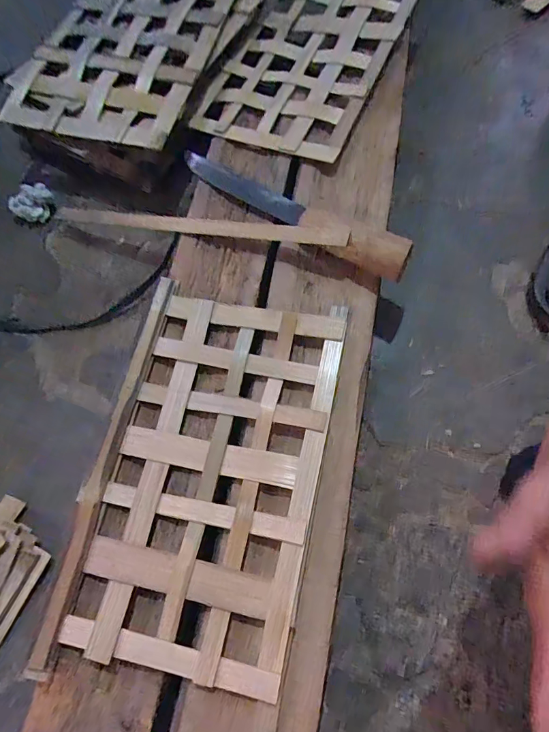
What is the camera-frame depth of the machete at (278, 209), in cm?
47.2
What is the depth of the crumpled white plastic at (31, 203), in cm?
56.6
